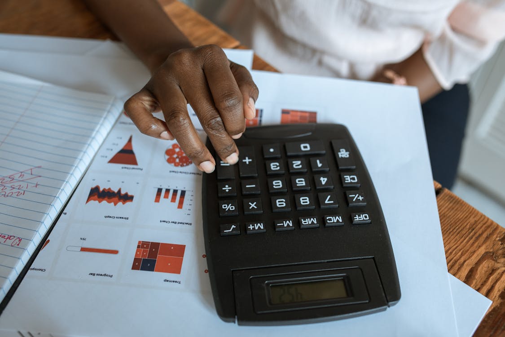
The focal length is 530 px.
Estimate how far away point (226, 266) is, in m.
0.43
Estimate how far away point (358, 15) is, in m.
0.64
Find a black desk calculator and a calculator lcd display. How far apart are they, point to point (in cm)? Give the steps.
Black desk calculator: at (296, 230), depth: about 44.2 cm
Calculator lcd display: at (307, 291), depth: about 41.7 cm
Difference across the image: about 4.6 cm
Depth difference = 44.2 - 41.7 = 2.5 cm
Straight-line distance = sqrt(difference across the image^2 + depth difference^2) = sqrt(4.6^2 + 2.5^2) = 5.2 cm
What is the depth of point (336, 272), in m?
0.42
